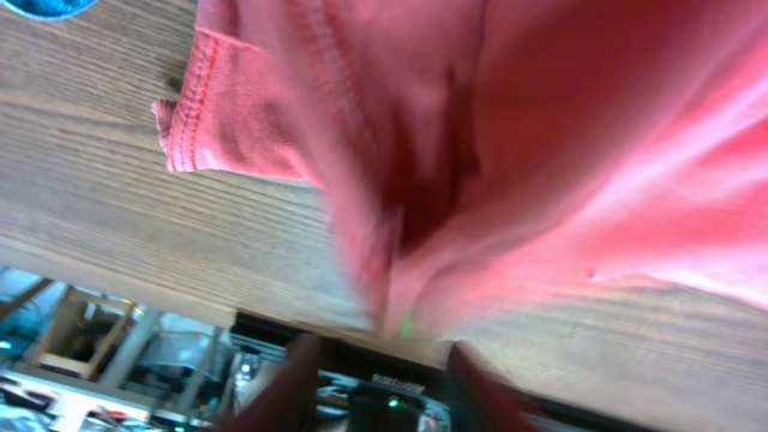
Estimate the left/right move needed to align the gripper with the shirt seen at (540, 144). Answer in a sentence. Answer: The sideways correction needed to align the end effector with the shirt seen at (540, 144) is 5.4 cm to the right.
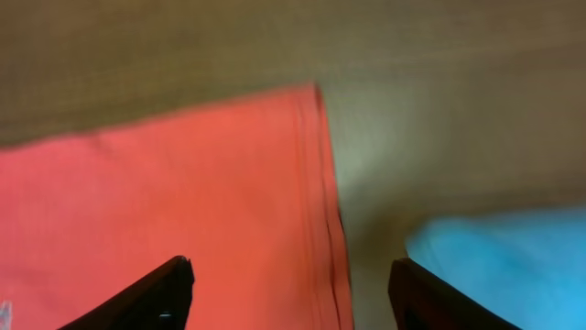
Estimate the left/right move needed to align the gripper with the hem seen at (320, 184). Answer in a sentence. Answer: The sideways correction needed to align the end effector with the hem seen at (320, 184) is 2.2 cm to the right.
